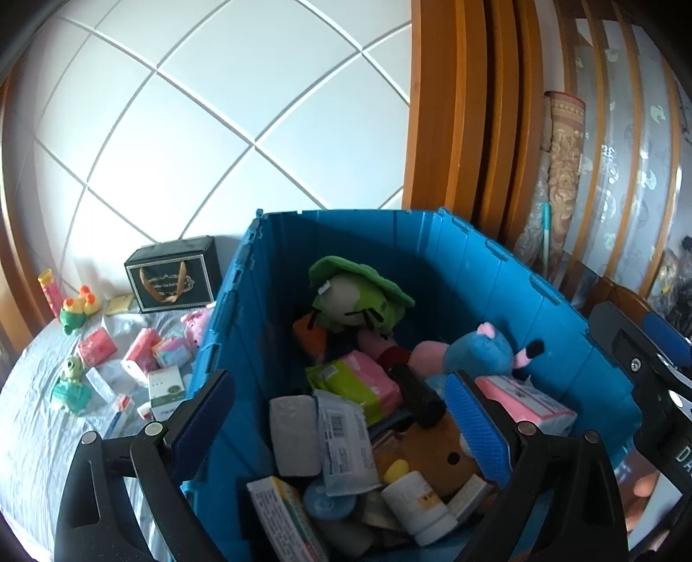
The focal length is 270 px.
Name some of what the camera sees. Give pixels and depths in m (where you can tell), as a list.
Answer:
- black cylinder (418, 396): 0.277 m
- green toy (72, 385)
- blue crate (510, 294): 0.334 m
- black gift box (173, 272): 0.617 m
- grey-clothed table (39, 432)
- blue plush (480, 350): 0.303 m

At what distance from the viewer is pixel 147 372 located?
43.6cm

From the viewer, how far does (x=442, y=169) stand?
0.655m

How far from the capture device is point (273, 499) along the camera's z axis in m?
0.130

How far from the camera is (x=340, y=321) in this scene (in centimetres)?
44.0

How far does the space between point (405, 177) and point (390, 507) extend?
0.752m

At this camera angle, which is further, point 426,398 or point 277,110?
point 277,110

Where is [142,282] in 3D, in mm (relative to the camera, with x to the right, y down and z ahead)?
(-562, -35, 603)

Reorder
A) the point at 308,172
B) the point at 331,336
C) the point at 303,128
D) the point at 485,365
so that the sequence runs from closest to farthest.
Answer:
the point at 485,365 → the point at 331,336 → the point at 303,128 → the point at 308,172

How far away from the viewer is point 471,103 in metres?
0.513

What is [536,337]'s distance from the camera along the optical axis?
0.282 metres

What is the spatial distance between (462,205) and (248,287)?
0.660 metres

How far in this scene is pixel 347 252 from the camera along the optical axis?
1.815ft

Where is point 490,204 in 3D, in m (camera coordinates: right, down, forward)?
(0.464, -0.283, 0.704)

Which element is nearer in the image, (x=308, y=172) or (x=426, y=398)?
(x=426, y=398)

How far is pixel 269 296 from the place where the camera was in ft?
1.303

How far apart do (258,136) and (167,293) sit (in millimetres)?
503

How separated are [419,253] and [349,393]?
14.92 inches
